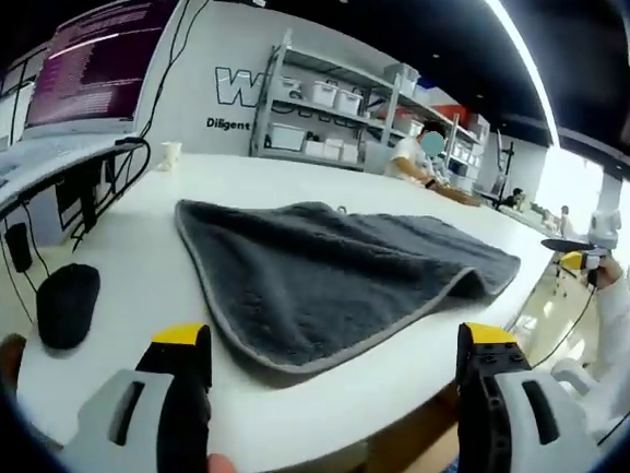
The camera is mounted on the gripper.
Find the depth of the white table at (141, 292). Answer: 170 mm.
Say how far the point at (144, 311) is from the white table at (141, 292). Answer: 28 mm.
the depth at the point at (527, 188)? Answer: 3951 mm.
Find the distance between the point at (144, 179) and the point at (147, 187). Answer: 86 mm.
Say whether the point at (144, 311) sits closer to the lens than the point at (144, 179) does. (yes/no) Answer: Yes.
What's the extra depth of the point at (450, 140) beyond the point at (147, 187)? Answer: 2725 mm.
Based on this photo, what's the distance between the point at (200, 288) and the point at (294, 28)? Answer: 3271 mm.
